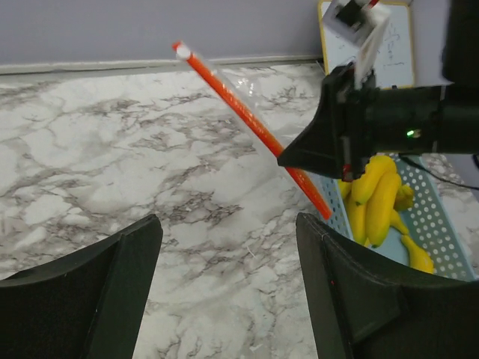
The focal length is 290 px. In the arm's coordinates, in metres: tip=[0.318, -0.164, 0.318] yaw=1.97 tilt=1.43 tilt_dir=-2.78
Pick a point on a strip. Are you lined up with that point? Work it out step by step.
Strip: pixel (247, 120)
Where the gripper would land if it went straight down: (177, 308)
Gap right in the image: about 0.044 m
Gap up in the image: about 0.176 m
Image right, in the arm's axes = (cos(yaw), sin(yaw)) = (cos(1.97), sin(1.97)) = (-0.389, 0.921)
Image up, in the arm's axes = (-sin(yaw), cos(yaw)) = (-0.921, -0.389)
Move = gap right * image right + gap up * image up = 0.044 * (-0.389, 0.921) + 0.176 * (-0.921, -0.389) = (-0.179, -0.028) m
New position = tip + move = (0.318, -0.164) + (-0.179, -0.028) = (0.139, -0.192) m
Distance to move = sqrt((-0.179)^2 + (-0.028)^2) = 0.181 m
Lined up (within 0.02 m)? 0.181 >= 0.02, so no
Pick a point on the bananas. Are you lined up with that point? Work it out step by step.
Bananas: pixel (374, 198)
Where the gripper would land if it went straight down: (177, 308)
Gap right in the image: about 0.281 m
Gap up in the image: about 0.156 m
Image right, in the arm's axes = (cos(yaw), sin(yaw)) = (cos(1.97), sin(1.97)) = (-0.389, 0.921)
Image up, in the arm's axes = (-sin(yaw), cos(yaw)) = (-0.921, -0.389)
Move = gap right * image right + gap up * image up = 0.281 * (-0.389, 0.921) + 0.156 * (-0.921, -0.389) = (-0.253, 0.198) m
New position = tip + move = (0.318, -0.164) + (-0.253, 0.198) = (0.065, 0.034) m
Distance to move = sqrt((-0.253)^2 + 0.198^2) = 0.321 m
Lined up (within 0.02 m)? 0.321 >= 0.02, so no
